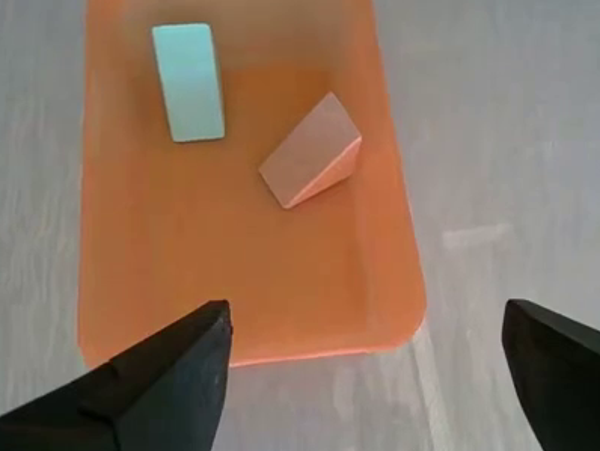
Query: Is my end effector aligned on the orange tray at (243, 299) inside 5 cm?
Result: no
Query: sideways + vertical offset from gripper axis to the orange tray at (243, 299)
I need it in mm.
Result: 47 mm to the left, 56 mm down
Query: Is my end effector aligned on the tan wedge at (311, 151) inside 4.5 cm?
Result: yes
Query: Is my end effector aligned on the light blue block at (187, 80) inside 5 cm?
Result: no
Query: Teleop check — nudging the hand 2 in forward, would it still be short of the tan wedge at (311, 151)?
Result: yes
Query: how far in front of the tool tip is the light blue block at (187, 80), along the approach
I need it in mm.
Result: 167 mm
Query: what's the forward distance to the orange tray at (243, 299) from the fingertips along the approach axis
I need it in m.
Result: 0.125 m
